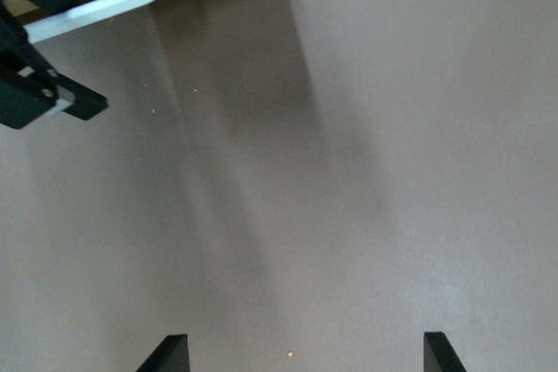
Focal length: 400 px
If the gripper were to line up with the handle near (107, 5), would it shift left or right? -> Left.
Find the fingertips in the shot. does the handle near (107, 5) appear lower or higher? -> Higher.
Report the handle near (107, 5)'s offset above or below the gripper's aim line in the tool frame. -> 18.2 centimetres up.
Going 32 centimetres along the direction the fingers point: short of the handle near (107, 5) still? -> No.
